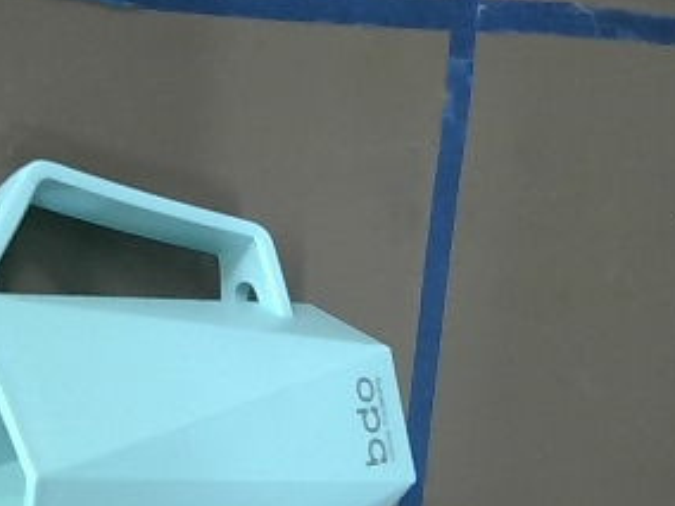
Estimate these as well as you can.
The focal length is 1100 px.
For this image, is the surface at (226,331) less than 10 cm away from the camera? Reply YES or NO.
NO.

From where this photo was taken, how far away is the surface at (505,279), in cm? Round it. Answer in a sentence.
In this image, the depth of the surface at (505,279) is roughly 36 cm.

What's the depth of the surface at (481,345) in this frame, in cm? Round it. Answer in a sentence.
The surface at (481,345) sits 36 cm from the camera.

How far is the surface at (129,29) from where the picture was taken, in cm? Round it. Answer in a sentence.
Looking through the camera, the surface at (129,29) is about 27 cm away.

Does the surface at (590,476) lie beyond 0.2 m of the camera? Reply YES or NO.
YES.

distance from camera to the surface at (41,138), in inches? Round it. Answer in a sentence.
From where the picture was taken, the surface at (41,138) is about 10 in away.

